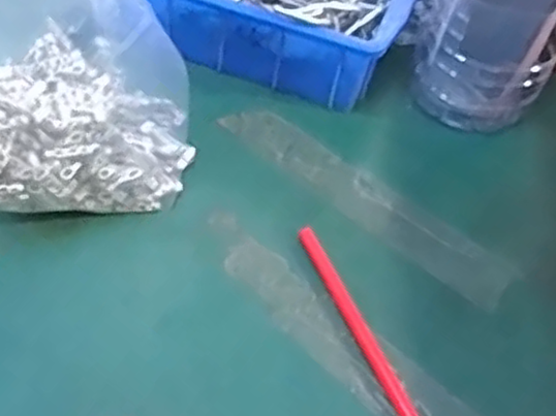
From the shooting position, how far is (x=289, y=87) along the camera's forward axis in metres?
0.571

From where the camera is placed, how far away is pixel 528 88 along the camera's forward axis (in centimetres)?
56.1

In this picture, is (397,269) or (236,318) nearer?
(236,318)

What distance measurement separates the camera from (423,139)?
1.867 ft

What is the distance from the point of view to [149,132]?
505 millimetres

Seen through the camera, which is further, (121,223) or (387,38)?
(387,38)

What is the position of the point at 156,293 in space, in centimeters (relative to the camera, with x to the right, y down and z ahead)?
(-7.5, 5.3, 44.9)

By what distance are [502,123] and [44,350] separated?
379 millimetres

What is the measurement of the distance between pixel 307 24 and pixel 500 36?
141 mm

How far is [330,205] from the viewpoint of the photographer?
1.669ft

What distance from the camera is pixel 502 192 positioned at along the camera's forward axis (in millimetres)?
536

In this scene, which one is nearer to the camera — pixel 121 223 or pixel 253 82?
pixel 121 223

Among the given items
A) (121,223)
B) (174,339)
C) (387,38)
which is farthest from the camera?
(387,38)

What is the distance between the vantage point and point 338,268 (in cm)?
48.3

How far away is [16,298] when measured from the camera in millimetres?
441

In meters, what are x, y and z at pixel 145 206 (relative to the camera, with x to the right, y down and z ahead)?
(-0.088, -0.001, 0.475)

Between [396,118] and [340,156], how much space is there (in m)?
0.069

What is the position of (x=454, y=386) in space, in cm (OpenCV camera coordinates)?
(10.1, 10.3, 43.5)

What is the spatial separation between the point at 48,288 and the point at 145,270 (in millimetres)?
61

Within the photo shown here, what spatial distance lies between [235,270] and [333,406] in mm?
104

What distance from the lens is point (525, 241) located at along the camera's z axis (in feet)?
1.659

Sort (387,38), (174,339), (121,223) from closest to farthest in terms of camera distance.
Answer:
(174,339) → (121,223) → (387,38)

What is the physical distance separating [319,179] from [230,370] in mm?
165
